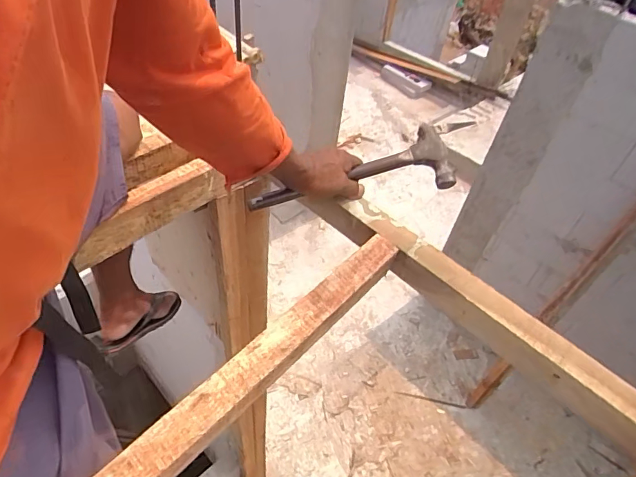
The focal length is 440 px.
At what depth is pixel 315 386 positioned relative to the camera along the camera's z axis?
2511 mm

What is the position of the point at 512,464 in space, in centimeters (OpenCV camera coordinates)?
(102.2, 119.3, 244.0)

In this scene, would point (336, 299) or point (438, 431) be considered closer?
point (336, 299)

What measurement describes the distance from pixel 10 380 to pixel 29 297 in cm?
12.5

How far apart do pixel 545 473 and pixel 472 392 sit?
1.651ft

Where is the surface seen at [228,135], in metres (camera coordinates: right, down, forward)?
(-0.093, -0.107, 0.456)

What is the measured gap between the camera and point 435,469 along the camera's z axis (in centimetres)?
232.0

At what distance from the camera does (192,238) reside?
0.916 meters

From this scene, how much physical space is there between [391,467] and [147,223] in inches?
84.24

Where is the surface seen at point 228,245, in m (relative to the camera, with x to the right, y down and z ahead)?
(-0.158, 0.012, 0.776)

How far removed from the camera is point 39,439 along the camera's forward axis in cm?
36.8

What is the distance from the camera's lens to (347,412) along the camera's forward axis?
2.452 m

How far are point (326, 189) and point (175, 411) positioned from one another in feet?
1.094

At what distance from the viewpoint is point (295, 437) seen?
2343 mm

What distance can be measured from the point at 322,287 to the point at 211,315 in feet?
1.955

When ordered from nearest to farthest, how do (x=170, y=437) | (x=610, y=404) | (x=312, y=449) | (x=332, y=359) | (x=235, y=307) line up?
(x=170, y=437), (x=610, y=404), (x=235, y=307), (x=312, y=449), (x=332, y=359)

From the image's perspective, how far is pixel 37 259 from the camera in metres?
0.259

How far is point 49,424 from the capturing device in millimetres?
377

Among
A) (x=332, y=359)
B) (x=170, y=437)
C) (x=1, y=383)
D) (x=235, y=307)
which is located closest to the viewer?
(x=1, y=383)

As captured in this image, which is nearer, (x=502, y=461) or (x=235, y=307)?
(x=235, y=307)

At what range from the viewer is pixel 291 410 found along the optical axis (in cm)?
242.0

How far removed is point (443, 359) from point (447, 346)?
0.296 ft

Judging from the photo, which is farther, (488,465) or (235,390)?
(488,465)
